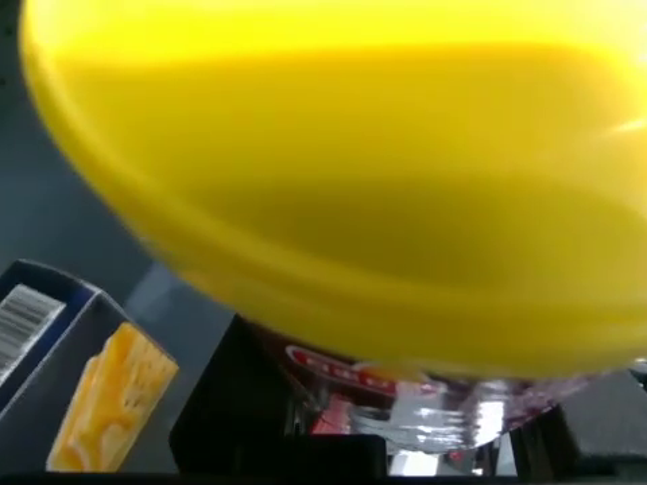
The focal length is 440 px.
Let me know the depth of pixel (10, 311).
149 millimeters
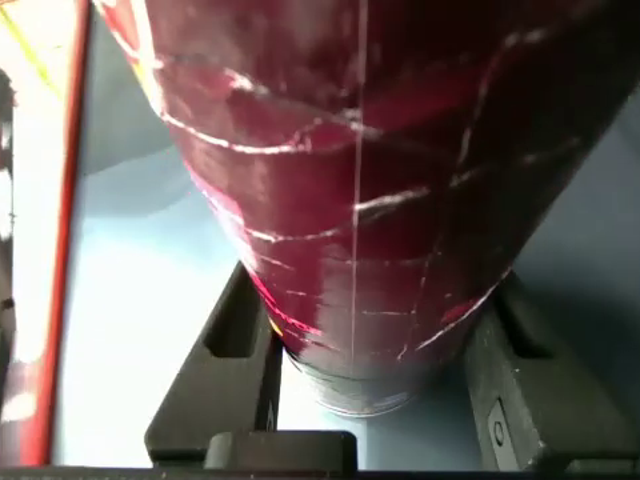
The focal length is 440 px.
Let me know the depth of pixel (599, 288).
186 millimeters
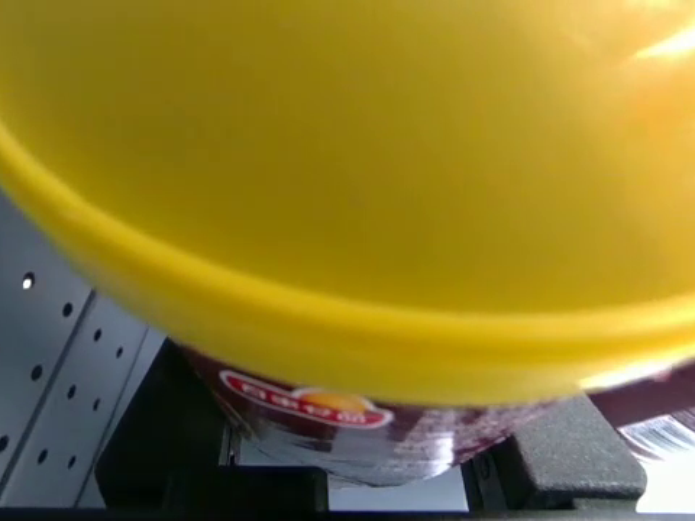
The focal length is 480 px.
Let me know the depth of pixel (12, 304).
146 millimeters
